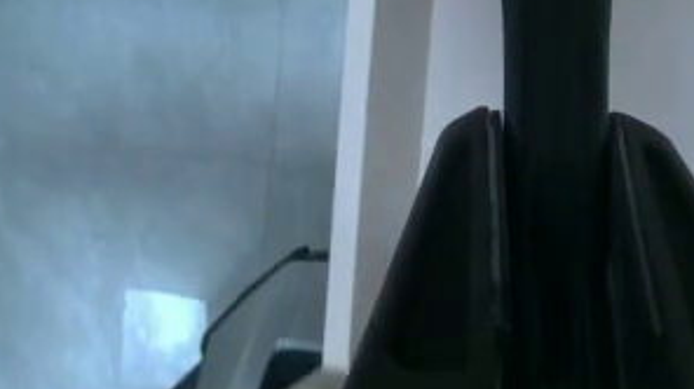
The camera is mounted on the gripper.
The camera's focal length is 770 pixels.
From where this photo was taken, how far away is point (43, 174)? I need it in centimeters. From the lens, point (43, 174) is about 125.2 cm away.
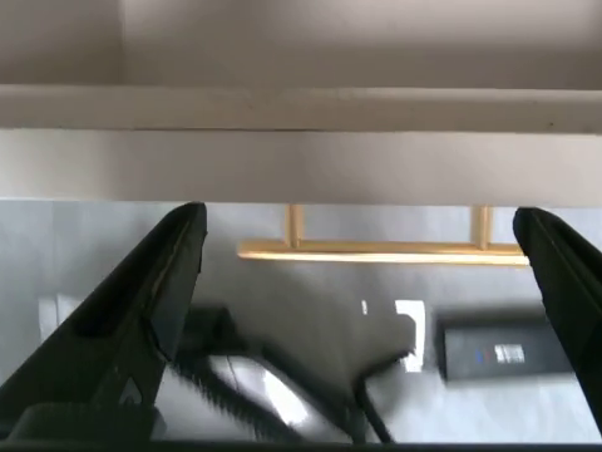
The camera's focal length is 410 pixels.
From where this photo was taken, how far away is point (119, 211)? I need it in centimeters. From the lens, point (119, 211) is about 70.3 cm away.
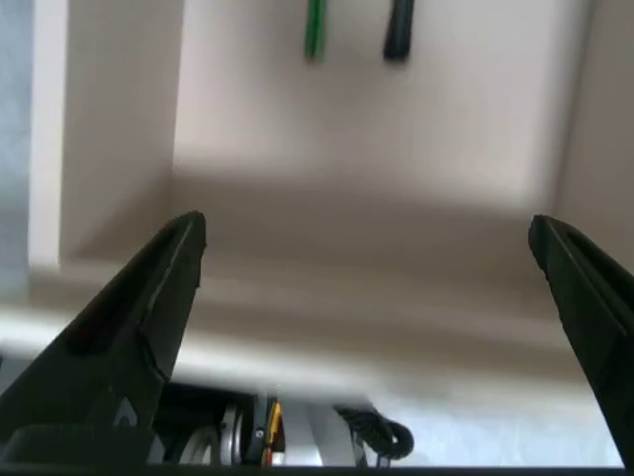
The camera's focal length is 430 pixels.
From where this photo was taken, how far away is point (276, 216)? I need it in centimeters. From the lens, point (276, 216) is about 38.1 cm away.
